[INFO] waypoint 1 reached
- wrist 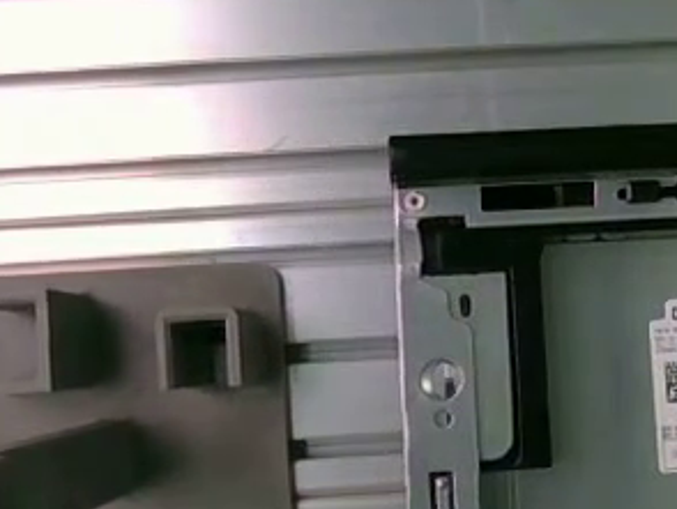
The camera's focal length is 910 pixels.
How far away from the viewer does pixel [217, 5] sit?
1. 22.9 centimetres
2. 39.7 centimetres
2.
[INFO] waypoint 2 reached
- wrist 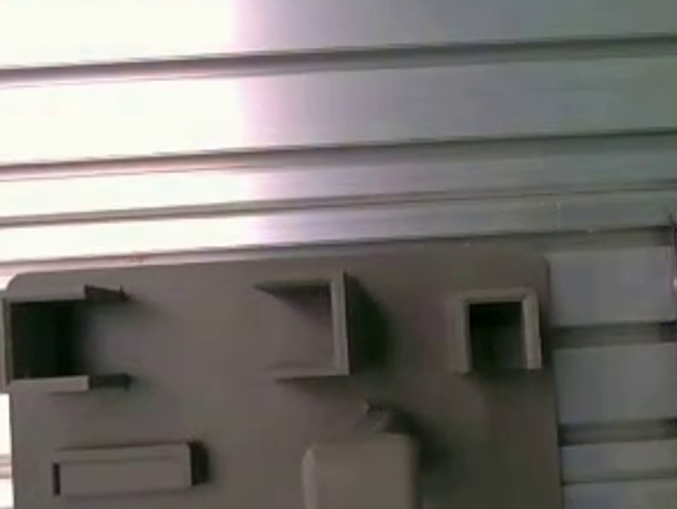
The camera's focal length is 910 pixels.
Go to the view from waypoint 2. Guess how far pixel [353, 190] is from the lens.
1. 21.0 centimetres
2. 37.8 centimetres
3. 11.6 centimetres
2.
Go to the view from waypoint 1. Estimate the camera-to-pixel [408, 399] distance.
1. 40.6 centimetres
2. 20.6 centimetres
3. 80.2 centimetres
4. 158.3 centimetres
2.
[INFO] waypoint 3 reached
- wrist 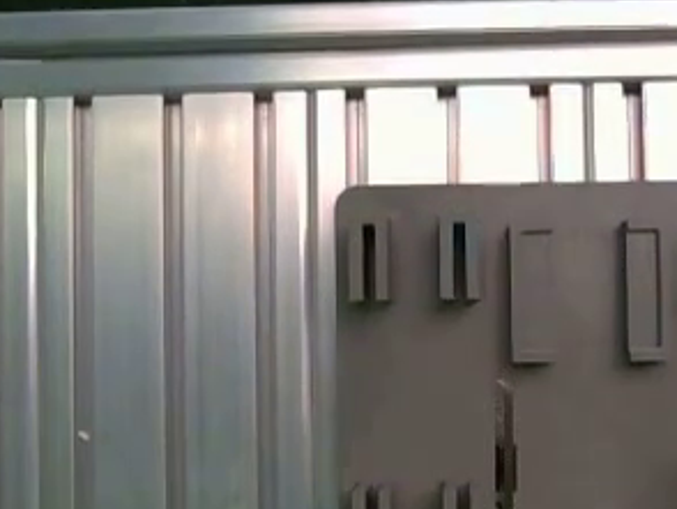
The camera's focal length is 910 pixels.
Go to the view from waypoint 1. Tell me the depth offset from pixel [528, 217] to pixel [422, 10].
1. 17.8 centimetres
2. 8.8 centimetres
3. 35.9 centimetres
1.
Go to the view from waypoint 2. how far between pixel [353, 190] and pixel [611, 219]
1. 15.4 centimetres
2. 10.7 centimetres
2.
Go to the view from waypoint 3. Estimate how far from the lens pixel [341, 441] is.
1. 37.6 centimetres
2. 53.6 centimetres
1.
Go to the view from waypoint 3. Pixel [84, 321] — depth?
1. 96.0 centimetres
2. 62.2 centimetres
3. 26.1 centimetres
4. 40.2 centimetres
4.
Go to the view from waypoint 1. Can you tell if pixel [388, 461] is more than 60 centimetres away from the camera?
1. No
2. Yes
1.
